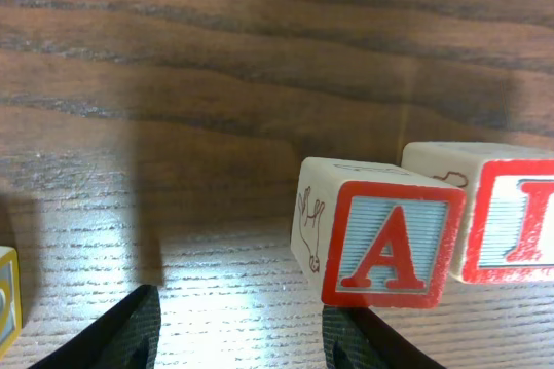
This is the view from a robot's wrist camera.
wrist-cam vertical offset from the tool axis to the block at pixel (376,214) - Up by 3.5 cm
sideways alignment to the block at pixel (376,214) - Right by 3.1 cm
jaws-to-cube at pixel (509,175) translation - Right by 6.0 cm, up by 4.2 cm, back by 0.5 cm
